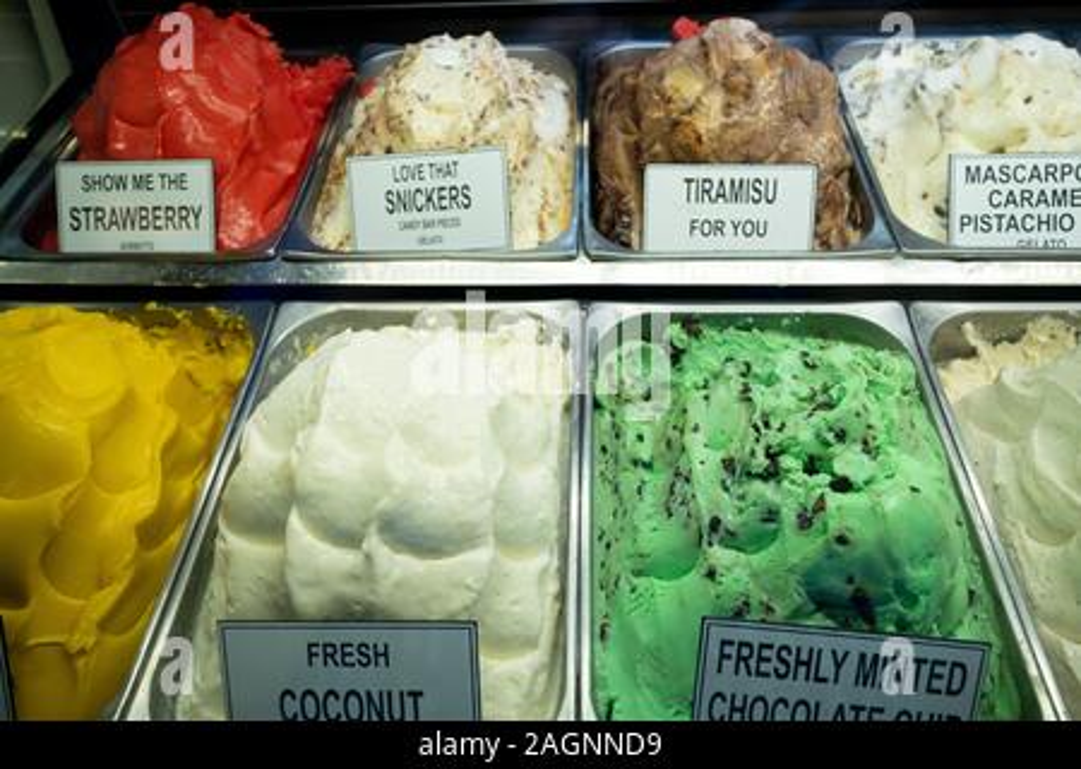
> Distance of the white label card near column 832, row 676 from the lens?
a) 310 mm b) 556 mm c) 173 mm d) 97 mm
b
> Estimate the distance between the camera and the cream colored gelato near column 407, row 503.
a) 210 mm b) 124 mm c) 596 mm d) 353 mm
c
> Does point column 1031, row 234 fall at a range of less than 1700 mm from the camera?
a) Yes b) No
a
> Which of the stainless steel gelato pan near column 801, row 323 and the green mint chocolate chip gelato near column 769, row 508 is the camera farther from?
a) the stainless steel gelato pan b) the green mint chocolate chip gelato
a
